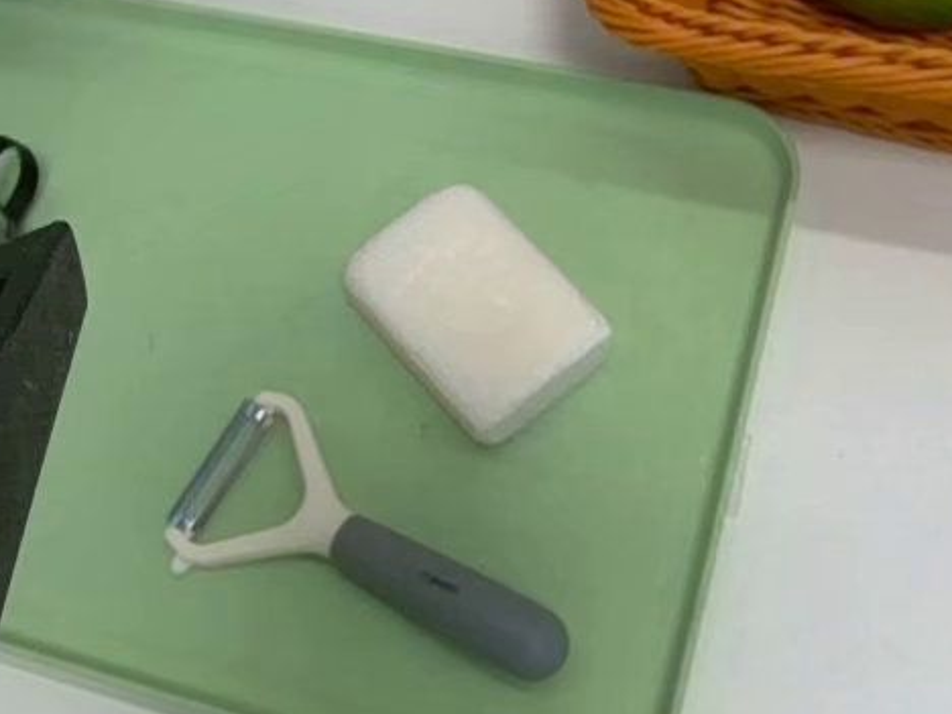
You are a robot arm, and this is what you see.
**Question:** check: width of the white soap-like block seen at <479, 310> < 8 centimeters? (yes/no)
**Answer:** yes

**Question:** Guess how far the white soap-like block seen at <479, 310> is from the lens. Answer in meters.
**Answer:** 0.460 meters

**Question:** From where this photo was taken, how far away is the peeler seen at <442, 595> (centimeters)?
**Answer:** 42.3 centimeters

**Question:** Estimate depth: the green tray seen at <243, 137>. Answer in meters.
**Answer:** 0.535 meters

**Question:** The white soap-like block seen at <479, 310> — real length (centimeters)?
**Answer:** 8.9 centimeters

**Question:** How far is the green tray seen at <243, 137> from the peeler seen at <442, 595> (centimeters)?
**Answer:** 21.4 centimeters

